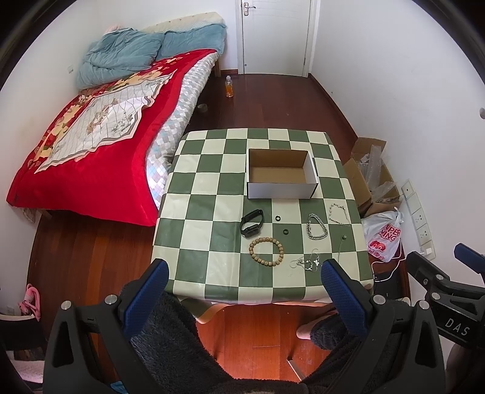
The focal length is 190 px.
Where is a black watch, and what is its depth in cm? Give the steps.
Pixel: (253, 230)
Endpoints: (251, 211), (251, 236)
Size in the image = 236 − 211 = 25 px
Physical size ≈ 6.3 cm
Distance from the camera = focal length × physical size / size in the image = 190 × 6.3 / 25 = 47.9 cm
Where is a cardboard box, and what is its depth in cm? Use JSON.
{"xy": [275, 173], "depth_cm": 55.0}
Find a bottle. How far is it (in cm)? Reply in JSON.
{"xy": [229, 92], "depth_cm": 162.4}
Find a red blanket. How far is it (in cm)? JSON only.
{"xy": [102, 181], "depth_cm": 55.9}
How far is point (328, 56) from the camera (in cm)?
136.5
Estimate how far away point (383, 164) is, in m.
0.90
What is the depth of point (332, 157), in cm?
59.0
